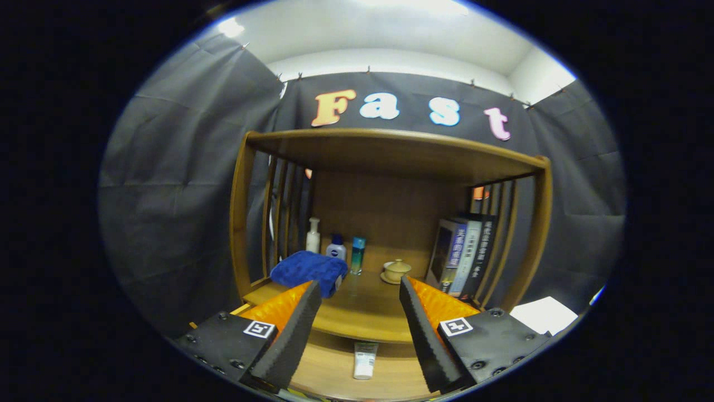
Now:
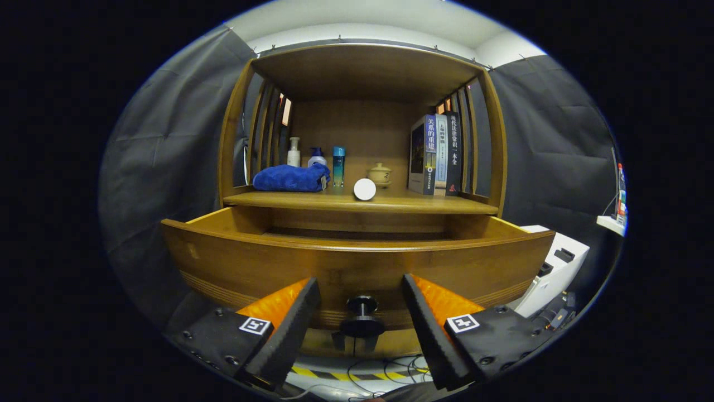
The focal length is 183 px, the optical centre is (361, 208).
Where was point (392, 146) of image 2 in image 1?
[417, 233]
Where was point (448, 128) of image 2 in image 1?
[479, 238]
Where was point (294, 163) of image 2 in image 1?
[313, 247]
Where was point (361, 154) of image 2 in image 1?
[382, 243]
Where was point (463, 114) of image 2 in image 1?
[500, 219]
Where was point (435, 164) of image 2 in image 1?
[453, 278]
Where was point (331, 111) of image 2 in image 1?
[355, 188]
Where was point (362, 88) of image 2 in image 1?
[390, 169]
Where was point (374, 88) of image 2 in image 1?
[404, 170]
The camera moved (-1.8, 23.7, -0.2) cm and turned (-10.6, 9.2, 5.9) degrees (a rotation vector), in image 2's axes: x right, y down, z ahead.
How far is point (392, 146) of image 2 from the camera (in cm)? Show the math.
Match in image 1: (417, 233)
Lens distortion: too large to triangulate
Depth ≈ 62.9 cm
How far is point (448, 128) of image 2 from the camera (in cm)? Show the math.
Match in image 1: (479, 238)
Lens distortion: too large to triangulate
Depth ≈ 42.1 cm
